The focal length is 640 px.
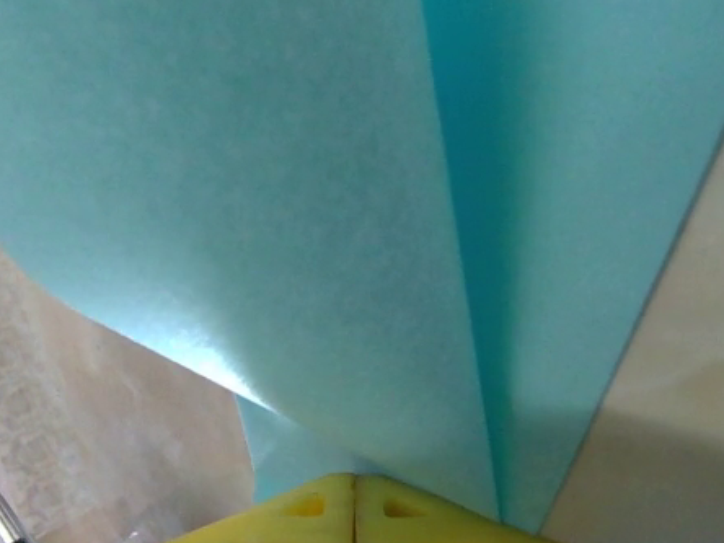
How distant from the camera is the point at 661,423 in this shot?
0.182ft

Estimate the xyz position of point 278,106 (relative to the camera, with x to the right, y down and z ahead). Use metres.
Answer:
(-0.009, -0.018, 0.069)

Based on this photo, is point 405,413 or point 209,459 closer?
point 405,413

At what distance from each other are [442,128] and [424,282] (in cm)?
1.7

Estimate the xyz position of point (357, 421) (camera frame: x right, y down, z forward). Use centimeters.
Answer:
(-0.1, 2.0, 8.7)

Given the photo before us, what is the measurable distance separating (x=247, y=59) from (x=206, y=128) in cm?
1.1

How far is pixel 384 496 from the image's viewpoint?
82 millimetres

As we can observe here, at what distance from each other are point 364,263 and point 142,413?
11.3 cm

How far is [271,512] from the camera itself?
7.8 centimetres

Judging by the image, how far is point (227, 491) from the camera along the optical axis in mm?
137

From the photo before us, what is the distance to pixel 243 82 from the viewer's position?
6.9 centimetres

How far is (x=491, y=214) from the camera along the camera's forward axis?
0.06 meters

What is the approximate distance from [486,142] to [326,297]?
0.03m

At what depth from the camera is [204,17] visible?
6.7 cm

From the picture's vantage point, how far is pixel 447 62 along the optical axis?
0.06m

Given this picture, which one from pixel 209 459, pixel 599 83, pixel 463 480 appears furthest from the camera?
pixel 209 459

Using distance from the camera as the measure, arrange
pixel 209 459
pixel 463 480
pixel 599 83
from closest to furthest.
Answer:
pixel 599 83, pixel 463 480, pixel 209 459

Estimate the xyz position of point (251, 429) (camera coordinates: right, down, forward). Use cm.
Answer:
(-2.0, 2.8, 11.5)

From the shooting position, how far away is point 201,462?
0.14m

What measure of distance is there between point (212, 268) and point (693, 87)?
0.06 metres

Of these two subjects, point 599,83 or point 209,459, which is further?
point 209,459

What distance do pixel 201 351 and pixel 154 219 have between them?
2.3 cm

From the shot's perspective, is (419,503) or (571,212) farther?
(419,503)
